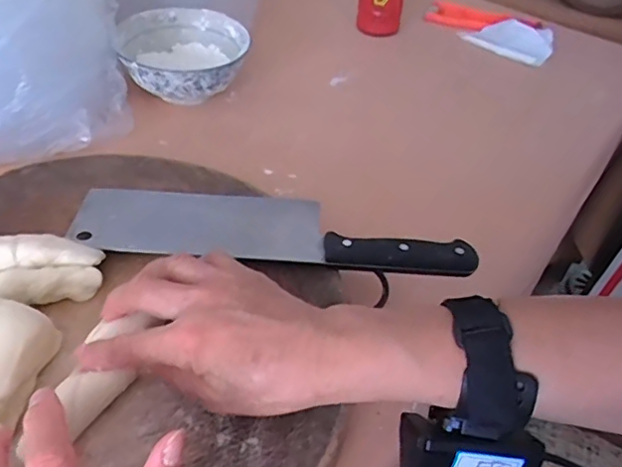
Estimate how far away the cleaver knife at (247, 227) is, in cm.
42.5
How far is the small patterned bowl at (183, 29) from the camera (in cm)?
62.3
